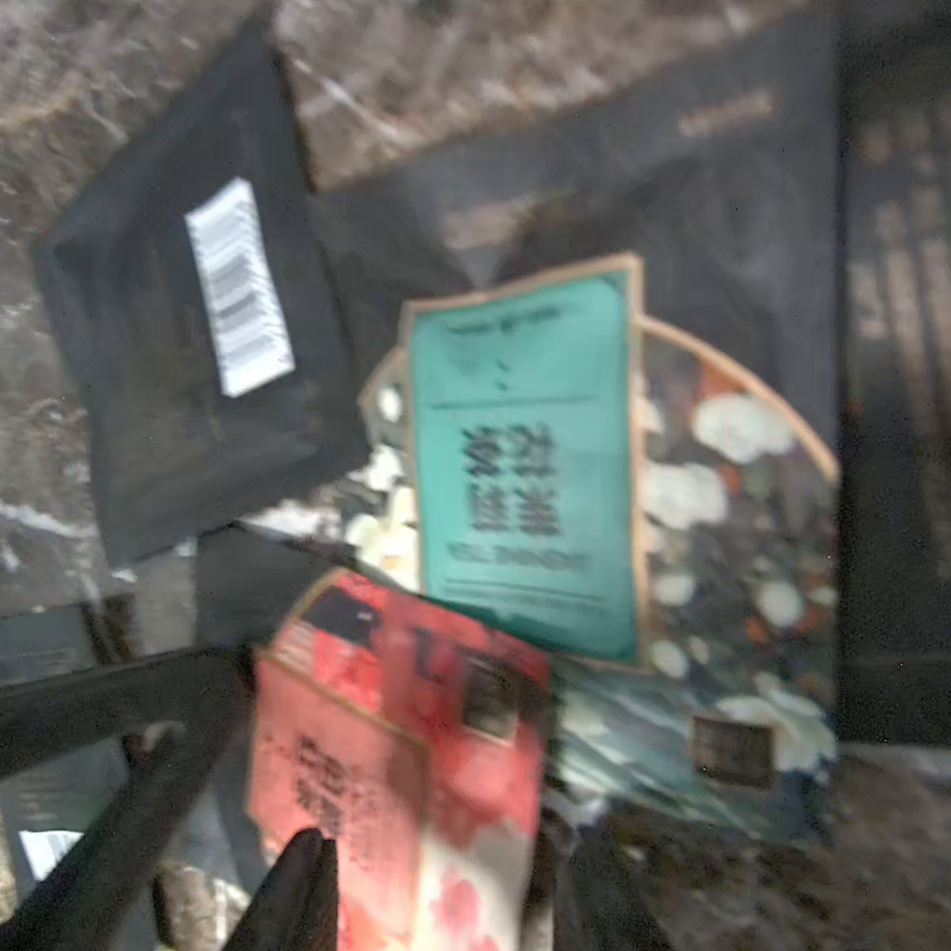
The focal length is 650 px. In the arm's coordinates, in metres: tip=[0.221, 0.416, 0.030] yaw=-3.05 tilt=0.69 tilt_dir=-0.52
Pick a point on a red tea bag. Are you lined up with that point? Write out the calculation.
Red tea bag: pixel (401, 739)
Spot straight below the gripper: (470, 817)
Offset right in the picture ≈ -0.014 m
Offset up in the picture ≈ 0.008 m
Picture right, in the arm's axes = (cos(yaw), sin(yaw)) = (cos(-3.05), sin(-3.05)) = (-0.996, -0.091)
Picture up, in the arm's axes = (-sin(yaw), cos(yaw)) = (0.091, -0.996)
Move = offset right × picture right + offset up × picture up = -0.014 × (-0.996, -0.091) + 0.008 × (0.091, -0.996) = (0.015, -0.007) m
Goal = tip + move = (0.221, 0.416) + (0.015, -0.007) = (0.236, 0.409) m
Distance to move = √(0.015² + (-0.007)²) = 0.017 m
Lined up (within 0.02 m)? 0.017 < 0.02, so yes
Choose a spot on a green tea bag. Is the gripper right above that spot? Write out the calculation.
Green tea bag: pixel (522, 471)
Spot straight below the gripper: (470, 817)
Offset right in the picture ≈ 0.008 m
Offset up in the picture ≈ 0.052 m
Picture right, in the arm's axes = (cos(yaw), sin(yaw)) = (cos(-3.05), sin(-3.05)) = (-0.996, -0.091)
Picture up, in the arm's axes = (-sin(yaw), cos(yaw)) = (0.091, -0.996)
Move = offset right × picture right + offset up × picture up = 0.008 × (-0.996, -0.091) + 0.052 × (0.091, -0.996) = (-0.003, -0.053) m
Goal = tip + move = (0.221, 0.416) + (-0.003, -0.053) = (0.218, 0.363) m
Distance to move = √((-0.003)² + (-0.053)²) = 0.053 m
Lined up (within 0.02 m)? 0.053 ≥ 0.02, so no
